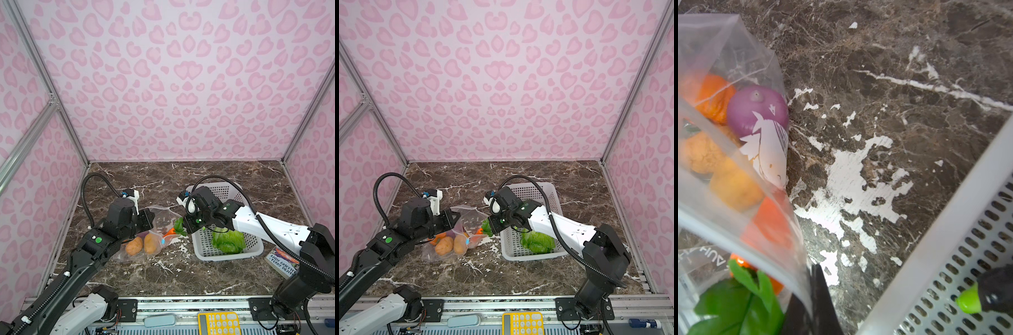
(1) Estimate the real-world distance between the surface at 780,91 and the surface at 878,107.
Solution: 0.13 metres
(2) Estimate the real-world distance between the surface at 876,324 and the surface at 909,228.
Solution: 0.12 metres
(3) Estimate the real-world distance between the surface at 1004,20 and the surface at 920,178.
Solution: 0.17 metres
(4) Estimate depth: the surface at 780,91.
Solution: 0.25 metres
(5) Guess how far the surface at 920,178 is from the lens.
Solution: 0.22 metres
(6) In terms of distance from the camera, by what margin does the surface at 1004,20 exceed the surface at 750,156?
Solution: 0.04 metres
